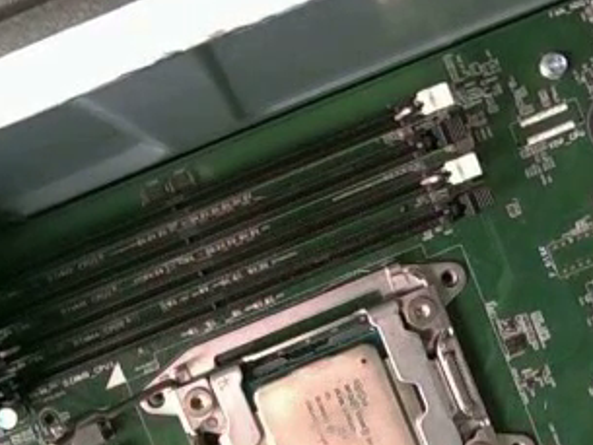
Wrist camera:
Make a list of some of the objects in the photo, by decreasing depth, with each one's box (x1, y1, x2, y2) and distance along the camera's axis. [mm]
silver screw: [539, 51, 570, 82]; 226 mm
black memory slot: [10, 175, 422, 342]; 225 mm

